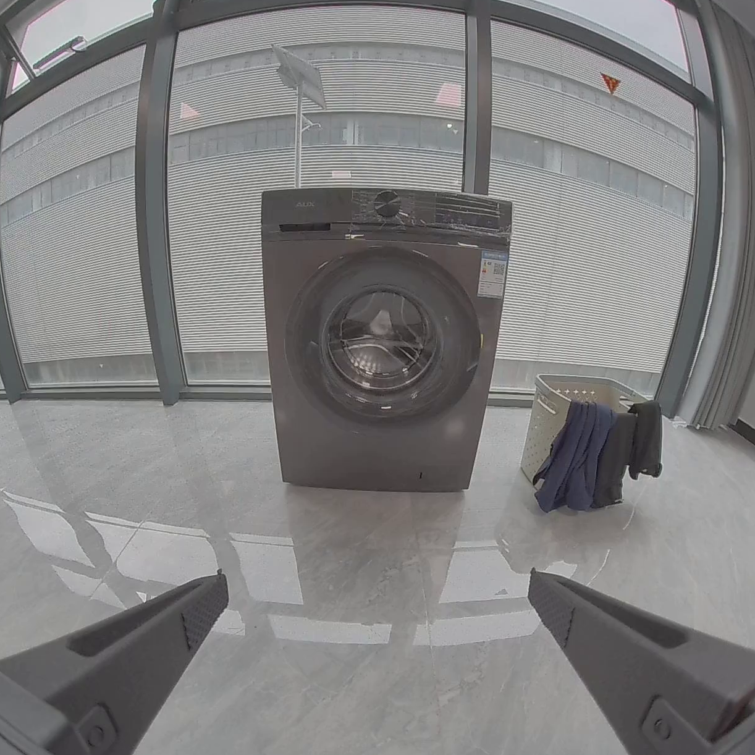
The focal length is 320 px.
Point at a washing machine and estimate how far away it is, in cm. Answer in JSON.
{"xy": [382, 284], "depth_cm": 71.8}
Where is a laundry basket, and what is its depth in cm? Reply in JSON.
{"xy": [555, 399], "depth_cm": 86.9}
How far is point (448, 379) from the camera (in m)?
0.817
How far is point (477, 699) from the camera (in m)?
0.447
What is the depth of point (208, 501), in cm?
91.2
